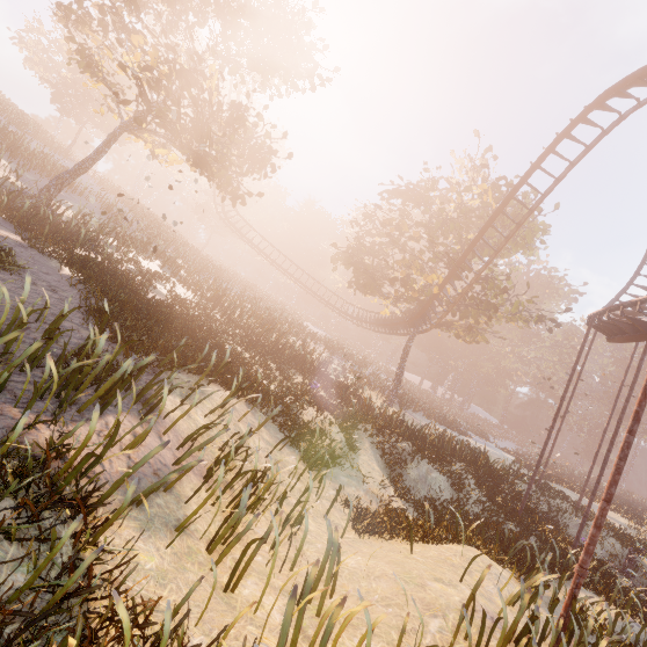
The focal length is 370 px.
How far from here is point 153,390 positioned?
302 inches

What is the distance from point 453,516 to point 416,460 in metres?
2.19

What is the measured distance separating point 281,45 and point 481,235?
14438mm

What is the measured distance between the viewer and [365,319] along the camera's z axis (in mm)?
41897

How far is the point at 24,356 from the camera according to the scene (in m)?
4.32

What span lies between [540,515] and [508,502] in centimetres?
444

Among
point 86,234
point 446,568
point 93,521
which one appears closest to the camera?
point 93,521

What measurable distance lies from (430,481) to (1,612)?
13.6 m

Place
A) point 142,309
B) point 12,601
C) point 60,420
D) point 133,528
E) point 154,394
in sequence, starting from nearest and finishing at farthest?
point 12,601, point 133,528, point 60,420, point 154,394, point 142,309

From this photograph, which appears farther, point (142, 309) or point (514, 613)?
point (142, 309)

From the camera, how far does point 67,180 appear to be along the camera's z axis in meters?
17.2

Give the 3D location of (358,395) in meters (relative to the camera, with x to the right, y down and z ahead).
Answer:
(2.18, 4.38, 22.56)

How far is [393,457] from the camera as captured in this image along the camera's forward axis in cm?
1444

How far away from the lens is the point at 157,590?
12.9ft

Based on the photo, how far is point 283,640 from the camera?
114 inches

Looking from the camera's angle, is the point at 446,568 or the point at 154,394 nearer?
the point at 154,394

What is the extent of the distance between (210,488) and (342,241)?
190 ft

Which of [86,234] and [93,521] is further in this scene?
[86,234]

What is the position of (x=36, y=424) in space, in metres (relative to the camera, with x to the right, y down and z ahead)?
(-3.40, 1.20, 4.51)

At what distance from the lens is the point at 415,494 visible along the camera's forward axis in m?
13.5

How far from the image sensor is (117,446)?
17.4 ft

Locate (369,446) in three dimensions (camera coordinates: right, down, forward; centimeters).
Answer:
(177, 470, 1420)

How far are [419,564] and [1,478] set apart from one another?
706 cm
